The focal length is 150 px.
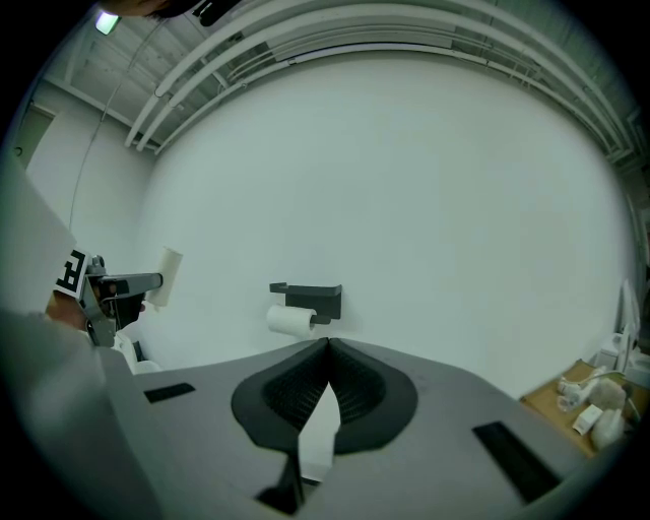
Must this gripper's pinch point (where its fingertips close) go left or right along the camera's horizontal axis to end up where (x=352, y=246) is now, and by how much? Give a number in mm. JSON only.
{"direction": "right", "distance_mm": 81}

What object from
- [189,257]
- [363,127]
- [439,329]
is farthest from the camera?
[189,257]

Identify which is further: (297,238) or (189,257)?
(189,257)

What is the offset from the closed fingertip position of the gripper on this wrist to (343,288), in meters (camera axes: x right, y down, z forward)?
(0.055, 0.026, 0.312)

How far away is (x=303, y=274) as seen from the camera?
1.479 feet

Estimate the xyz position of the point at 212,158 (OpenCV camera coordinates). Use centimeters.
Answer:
(-65.1, -58.3, 66.1)

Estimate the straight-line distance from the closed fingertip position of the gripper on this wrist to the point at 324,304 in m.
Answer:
0.326

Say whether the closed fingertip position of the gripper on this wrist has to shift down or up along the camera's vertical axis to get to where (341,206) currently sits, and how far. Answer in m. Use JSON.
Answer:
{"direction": "up", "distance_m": 0.214}

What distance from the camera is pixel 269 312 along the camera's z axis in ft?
1.190

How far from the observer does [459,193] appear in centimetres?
35.9

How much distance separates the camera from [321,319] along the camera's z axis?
13.59 inches

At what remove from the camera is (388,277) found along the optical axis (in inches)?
15.46

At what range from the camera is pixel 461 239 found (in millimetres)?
350

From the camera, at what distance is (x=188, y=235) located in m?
0.630

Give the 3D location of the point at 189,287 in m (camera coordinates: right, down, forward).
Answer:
(-0.663, 0.133, 0.589)

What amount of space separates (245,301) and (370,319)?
0.418 meters

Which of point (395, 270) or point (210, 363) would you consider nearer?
point (395, 270)

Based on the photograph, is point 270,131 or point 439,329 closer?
point 439,329

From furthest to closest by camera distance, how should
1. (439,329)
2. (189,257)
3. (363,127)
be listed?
(189,257) > (363,127) > (439,329)

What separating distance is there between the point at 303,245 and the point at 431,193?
1.372 feet

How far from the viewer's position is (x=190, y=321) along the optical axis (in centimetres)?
57.2

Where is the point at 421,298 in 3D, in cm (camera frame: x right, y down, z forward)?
(25.6, 10.1, 36.5)

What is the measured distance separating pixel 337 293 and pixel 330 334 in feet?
0.474

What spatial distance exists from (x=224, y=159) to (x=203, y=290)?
2.161 ft

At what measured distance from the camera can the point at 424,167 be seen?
0.392m

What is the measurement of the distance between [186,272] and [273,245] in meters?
0.552

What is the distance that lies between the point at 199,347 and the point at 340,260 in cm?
77.5
